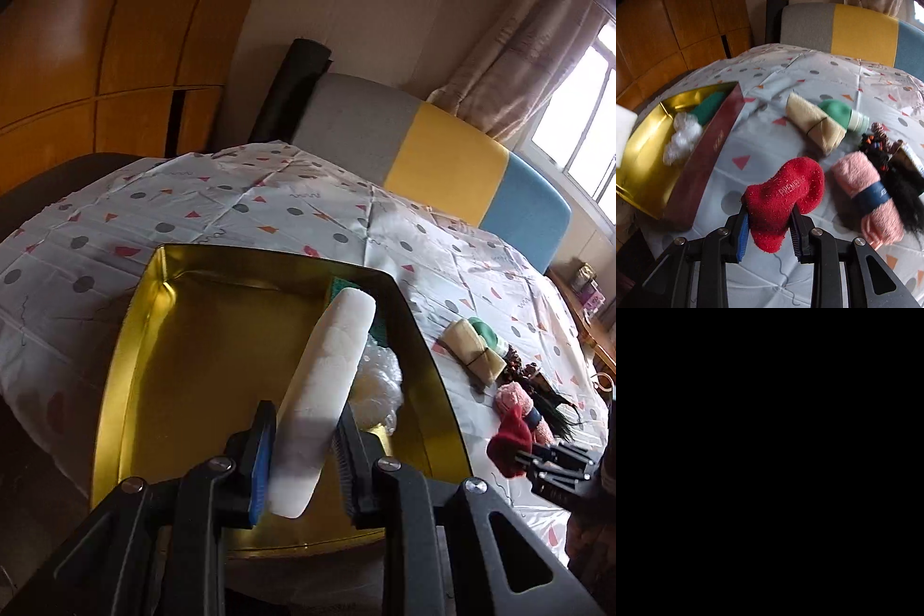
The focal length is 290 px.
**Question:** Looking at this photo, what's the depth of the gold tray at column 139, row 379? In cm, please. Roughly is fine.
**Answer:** 22

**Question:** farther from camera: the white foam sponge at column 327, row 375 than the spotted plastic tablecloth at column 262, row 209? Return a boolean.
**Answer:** False

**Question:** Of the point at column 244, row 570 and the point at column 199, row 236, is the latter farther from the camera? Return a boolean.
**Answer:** True

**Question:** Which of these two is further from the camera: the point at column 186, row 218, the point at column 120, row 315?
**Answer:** point at column 186, row 218

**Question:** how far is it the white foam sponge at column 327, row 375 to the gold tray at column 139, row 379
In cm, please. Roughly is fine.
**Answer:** 19

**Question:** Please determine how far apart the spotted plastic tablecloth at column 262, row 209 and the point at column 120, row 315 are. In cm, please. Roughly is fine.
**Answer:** 32

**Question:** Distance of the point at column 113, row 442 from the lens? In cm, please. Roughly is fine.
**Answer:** 15

